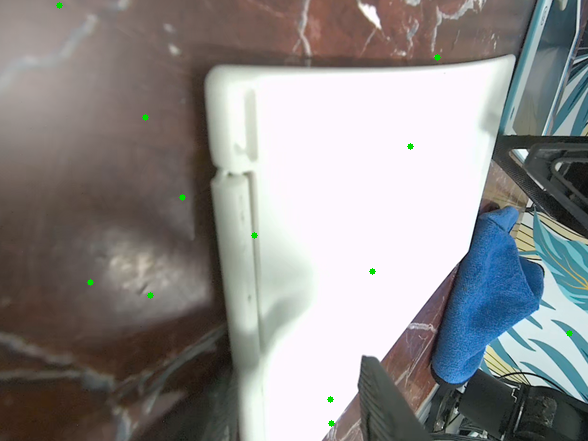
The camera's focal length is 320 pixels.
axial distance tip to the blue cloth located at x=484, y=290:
16.2 centimetres.
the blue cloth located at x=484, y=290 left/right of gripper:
Right.
